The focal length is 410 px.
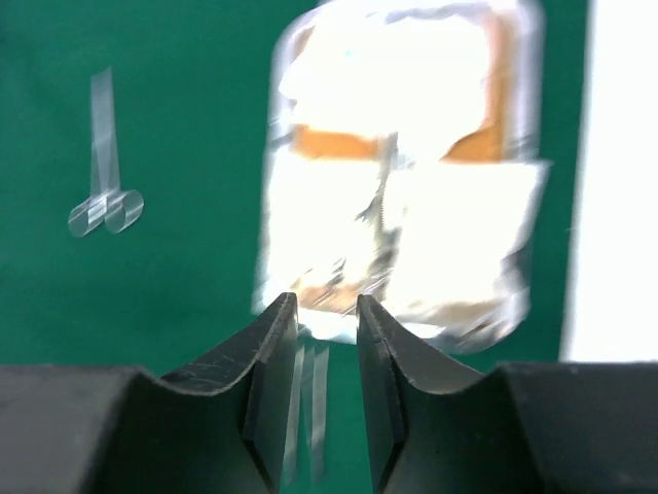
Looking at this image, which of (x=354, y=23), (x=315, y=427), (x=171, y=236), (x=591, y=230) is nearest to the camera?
(x=591, y=230)

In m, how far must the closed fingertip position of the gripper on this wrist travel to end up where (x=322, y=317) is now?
0.172

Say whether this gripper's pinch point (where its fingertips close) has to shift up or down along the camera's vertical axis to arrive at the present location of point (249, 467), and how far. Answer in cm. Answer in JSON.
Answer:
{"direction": "down", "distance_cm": 1.9}

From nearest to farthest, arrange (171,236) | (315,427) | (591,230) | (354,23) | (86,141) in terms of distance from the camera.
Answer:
1. (591,230)
2. (354,23)
3. (315,427)
4. (171,236)
5. (86,141)

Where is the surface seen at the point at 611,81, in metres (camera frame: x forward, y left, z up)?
(0.268, -0.190, 0.110)

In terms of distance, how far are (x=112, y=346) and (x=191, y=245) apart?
0.132 meters

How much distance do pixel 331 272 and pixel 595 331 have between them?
186mm

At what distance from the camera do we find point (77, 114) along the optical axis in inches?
16.06

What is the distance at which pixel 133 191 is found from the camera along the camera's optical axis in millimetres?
385

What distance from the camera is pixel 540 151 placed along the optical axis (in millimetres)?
279

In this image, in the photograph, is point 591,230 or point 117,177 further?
point 117,177

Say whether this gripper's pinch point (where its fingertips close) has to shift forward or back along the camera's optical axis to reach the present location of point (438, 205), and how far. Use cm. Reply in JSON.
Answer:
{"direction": "forward", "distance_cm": 12.7}

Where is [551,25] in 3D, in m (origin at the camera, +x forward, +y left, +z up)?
(0.278, -0.156, 0.153)

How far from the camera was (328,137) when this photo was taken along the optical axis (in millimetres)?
320

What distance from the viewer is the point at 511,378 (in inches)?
1.28

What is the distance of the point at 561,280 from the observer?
274mm

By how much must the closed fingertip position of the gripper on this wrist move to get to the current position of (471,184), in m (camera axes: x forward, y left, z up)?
(0.120, -0.099, 0.059)

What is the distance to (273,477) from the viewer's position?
0.095 meters

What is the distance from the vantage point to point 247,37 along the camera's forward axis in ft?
1.151

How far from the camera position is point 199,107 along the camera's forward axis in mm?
364

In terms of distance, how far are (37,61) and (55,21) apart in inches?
1.80

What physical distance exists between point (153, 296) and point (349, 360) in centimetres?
19.2

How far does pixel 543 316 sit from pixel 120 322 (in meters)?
0.364

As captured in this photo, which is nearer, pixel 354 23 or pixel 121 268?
pixel 354 23

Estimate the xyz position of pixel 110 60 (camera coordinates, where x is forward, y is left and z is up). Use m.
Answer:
(0.397, 0.215, 0.184)

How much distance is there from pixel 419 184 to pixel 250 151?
15.0 centimetres

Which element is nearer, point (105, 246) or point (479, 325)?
point (479, 325)
